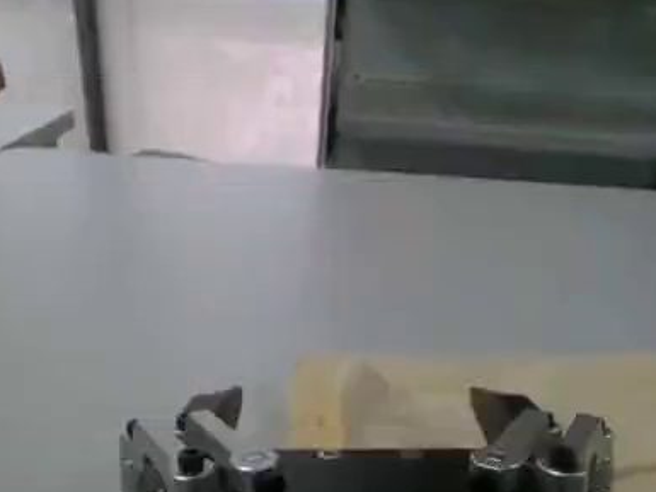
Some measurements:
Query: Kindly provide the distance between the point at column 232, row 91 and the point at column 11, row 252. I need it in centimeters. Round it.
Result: 137 cm
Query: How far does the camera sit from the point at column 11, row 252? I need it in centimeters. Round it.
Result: 38 cm
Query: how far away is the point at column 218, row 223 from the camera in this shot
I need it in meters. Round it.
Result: 0.45 m
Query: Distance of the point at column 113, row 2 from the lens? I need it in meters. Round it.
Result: 1.60 m
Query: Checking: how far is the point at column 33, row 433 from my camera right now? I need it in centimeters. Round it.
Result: 24 cm
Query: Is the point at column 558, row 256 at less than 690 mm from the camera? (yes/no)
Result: yes
